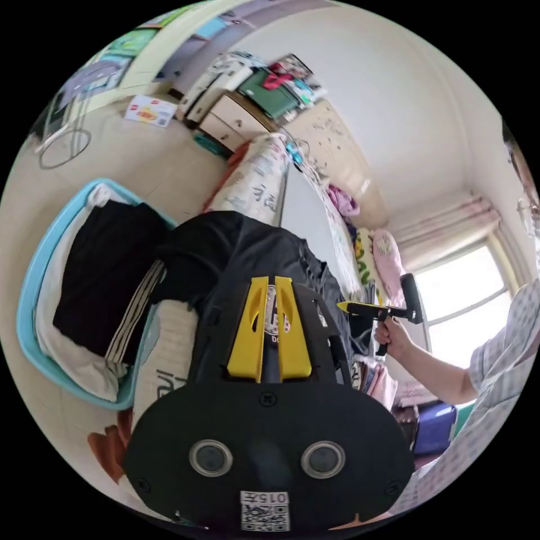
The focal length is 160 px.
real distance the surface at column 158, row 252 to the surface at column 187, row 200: 71.8 cm
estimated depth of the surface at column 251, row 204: 47.1 cm
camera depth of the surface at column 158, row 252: 29.3 cm
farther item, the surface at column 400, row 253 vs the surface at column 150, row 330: the surface at column 400, row 253
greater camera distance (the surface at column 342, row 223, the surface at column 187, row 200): the surface at column 342, row 223
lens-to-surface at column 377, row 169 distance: 153.2 cm
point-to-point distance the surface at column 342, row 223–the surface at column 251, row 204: 149.9 cm
